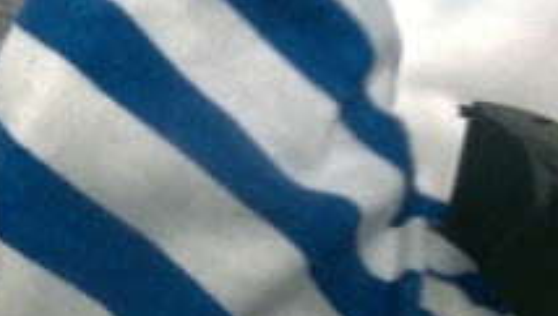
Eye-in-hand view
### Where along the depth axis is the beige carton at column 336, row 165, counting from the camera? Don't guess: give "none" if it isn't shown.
none

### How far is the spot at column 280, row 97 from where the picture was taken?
About 6.5 cm from the camera.

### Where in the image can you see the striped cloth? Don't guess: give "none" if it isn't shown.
column 196, row 134

